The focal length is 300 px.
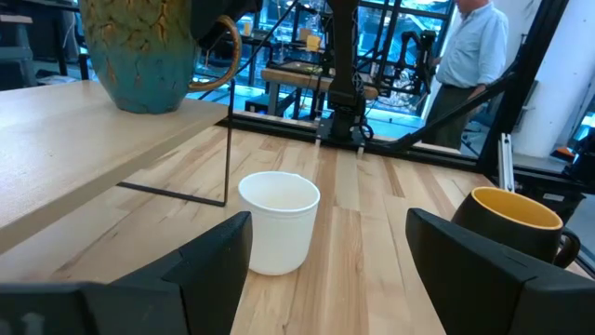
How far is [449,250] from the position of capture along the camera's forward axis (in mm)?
80

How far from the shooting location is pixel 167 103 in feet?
1.00

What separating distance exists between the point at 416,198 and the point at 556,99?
12.447 ft

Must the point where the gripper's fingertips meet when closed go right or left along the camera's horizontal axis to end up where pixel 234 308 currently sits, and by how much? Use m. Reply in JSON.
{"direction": "left", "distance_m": 0.029}

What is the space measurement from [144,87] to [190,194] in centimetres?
21.3

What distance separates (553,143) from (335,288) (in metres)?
4.19

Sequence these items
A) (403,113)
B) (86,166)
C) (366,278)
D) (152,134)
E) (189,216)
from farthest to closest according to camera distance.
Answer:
(403,113), (189,216), (366,278), (152,134), (86,166)

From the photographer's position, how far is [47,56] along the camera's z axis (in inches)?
119.09

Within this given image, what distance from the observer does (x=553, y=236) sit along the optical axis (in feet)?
0.97

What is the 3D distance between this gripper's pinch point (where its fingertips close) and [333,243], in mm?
304

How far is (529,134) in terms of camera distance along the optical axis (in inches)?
135.25

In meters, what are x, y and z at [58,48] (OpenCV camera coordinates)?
(-2.427, -1.220, 2.980)

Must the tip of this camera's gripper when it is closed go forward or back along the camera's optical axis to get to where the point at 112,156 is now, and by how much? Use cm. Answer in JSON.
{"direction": "forward", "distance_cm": 9.6}

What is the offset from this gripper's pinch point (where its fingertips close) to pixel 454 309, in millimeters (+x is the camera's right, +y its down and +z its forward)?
(31, 18, -30)

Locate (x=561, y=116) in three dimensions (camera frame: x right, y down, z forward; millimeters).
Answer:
(2863, -592, 3269)

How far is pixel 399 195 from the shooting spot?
1.848 feet

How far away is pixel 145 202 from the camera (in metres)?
0.42

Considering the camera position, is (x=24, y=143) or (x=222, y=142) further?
(x=222, y=142)

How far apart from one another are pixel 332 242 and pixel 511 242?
201 mm

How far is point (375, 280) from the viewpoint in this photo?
34.9cm

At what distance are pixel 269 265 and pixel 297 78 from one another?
169.5 cm

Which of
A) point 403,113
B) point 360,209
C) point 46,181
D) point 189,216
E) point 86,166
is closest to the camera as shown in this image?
point 46,181

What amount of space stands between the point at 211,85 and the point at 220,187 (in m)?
0.22

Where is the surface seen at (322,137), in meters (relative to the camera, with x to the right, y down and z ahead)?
(0.054, -0.084, 0.756)

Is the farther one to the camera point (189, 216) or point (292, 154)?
point (292, 154)

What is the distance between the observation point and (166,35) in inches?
10.44
